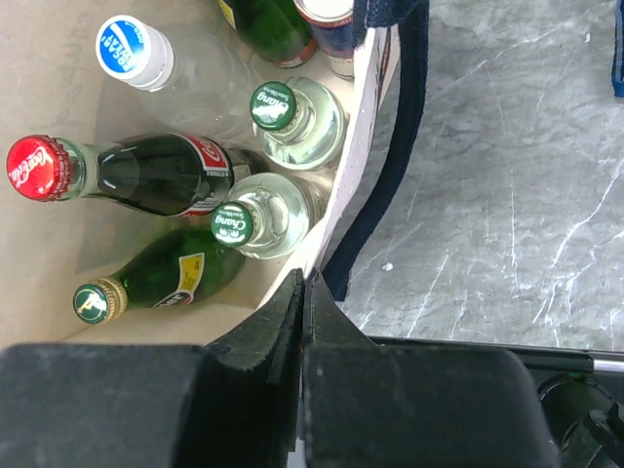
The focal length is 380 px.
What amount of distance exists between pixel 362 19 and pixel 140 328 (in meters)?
0.251

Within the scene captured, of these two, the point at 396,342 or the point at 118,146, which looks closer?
the point at 118,146

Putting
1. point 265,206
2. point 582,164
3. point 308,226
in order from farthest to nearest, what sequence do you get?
point 582,164 → point 308,226 → point 265,206

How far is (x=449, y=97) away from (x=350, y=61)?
0.102 m

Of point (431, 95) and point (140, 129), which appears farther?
point (431, 95)

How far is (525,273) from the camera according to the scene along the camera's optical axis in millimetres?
358

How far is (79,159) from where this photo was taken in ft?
0.543

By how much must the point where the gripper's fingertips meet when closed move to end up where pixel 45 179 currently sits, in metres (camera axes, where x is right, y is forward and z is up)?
(-0.107, 0.007, 0.040)

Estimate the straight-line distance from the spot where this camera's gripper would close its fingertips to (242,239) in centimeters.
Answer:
8.6

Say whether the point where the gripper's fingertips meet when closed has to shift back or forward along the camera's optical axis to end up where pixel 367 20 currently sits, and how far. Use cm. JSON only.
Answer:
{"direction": "back", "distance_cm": 3.2}

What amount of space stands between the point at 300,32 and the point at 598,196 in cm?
29.6

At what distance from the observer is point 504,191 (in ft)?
1.157

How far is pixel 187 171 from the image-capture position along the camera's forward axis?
23.9cm

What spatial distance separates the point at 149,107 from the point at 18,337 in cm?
16.1

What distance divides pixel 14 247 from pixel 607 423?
0.389 meters

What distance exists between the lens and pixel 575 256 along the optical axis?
0.348 meters

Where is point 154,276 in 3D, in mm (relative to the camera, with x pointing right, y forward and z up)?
(-117, 270, -32)

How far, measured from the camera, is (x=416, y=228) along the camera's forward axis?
0.371 meters

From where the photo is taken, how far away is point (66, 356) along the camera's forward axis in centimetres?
3.3

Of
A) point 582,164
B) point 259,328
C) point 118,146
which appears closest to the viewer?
point 259,328

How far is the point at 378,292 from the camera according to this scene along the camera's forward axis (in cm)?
38.6

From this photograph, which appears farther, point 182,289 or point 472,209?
point 472,209

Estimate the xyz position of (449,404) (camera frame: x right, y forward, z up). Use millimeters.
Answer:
(10, 30, -14)

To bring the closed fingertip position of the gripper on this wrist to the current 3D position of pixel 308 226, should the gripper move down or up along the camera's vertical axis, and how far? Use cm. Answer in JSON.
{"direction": "up", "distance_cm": 2.2}

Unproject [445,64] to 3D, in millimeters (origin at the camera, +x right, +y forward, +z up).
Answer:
(115, 349, 153)

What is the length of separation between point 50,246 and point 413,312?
30.8cm

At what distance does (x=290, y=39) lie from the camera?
0.312 meters
